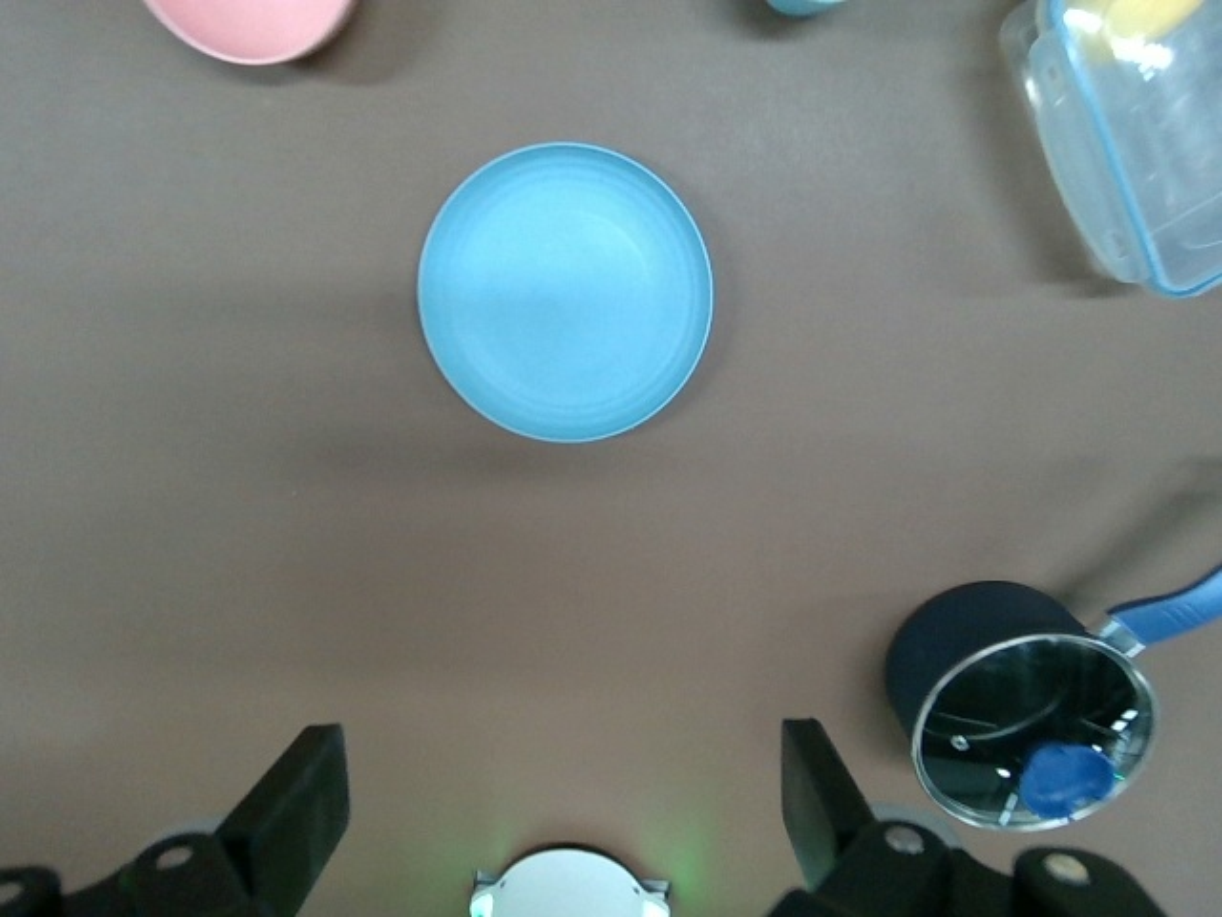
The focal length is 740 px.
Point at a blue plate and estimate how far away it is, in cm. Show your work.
Position in the image: (566, 276)
Endpoints: (459, 187), (670, 398)
Size in the image = √((670 − 459)² + (398 − 187)²) = 298 px
Real size ≈ 20.1 cm
Distance = focal length × real size ÷ size in the image = 740 × 20.1 ÷ 298 = 49.9 cm
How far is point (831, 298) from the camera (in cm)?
51.1
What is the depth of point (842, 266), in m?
0.503
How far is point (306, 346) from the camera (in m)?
0.533
